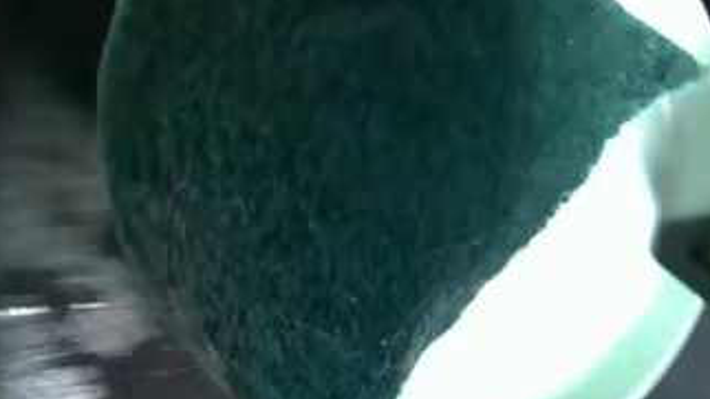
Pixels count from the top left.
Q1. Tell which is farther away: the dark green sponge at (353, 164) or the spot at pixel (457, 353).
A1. the spot at pixel (457, 353)

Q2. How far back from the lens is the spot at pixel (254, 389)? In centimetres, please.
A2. about 6.9 centimetres

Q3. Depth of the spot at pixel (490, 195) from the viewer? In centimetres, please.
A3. about 7.3 centimetres

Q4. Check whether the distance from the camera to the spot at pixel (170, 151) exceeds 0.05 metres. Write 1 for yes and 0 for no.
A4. 1

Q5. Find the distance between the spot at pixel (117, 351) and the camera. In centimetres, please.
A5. about 19.5 centimetres

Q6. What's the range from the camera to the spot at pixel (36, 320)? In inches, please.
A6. about 7.2 inches

